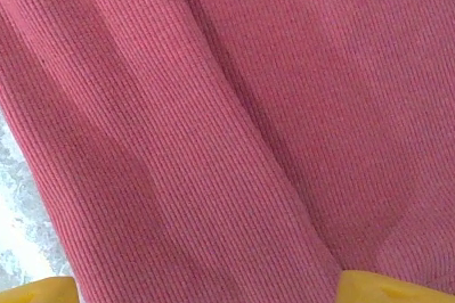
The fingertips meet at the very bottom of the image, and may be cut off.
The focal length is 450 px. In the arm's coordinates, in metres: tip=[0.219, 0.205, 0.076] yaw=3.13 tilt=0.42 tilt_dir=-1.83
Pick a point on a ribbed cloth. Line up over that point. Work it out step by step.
Ribbed cloth: pixel (276, 72)
Spot straight below the gripper: (189, 230)
Offset right in the image ~ 0.031 m
Offset up in the image ~ 0.051 m
Image right, in the arm's axes = (cos(yaw), sin(yaw)) = (cos(3.13), sin(3.13)) = (-1.000, 0.012)
Image up, in the arm's axes = (-sin(yaw), cos(yaw)) = (-0.012, -1.000)
Move = offset right * image right + offset up * image up = 0.031 * (-1.000, 0.012) + 0.051 * (-0.012, -1.000) = (-0.032, -0.051) m
Target = tip + move = (0.219, 0.205) + (-0.032, -0.051) = (0.187, 0.154) m
Length of the move = sqrt((-0.032)**2 + (-0.051)**2) = 0.060 m
Lined up before moving (within 0.02 m)? 0.060 >= 0.02, so no
